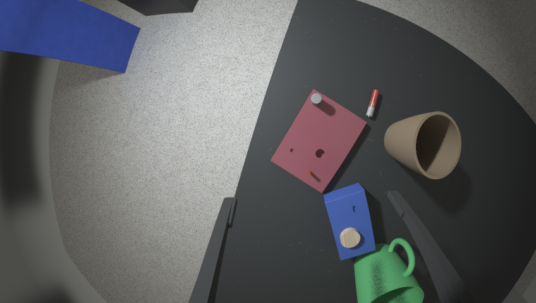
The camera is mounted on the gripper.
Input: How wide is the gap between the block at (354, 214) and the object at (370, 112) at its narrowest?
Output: 0.105 meters
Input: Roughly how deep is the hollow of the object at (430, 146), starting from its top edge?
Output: 0.111 meters
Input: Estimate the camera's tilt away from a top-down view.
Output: 14 degrees
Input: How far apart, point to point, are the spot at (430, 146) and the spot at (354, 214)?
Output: 0.153 meters
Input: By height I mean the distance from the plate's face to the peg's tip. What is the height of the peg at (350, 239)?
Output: 0.011 meters
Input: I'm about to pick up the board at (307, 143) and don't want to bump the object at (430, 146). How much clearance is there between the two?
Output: 0.037 meters
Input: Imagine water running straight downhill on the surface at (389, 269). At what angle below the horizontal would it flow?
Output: 87 degrees
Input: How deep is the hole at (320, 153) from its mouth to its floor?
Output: 0.010 meters
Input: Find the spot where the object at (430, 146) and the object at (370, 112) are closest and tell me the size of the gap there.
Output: 0.033 meters
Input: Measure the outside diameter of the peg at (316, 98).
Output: 0.015 meters
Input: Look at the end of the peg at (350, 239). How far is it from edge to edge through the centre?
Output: 0.030 meters
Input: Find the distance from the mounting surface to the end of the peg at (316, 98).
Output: 0.023 meters
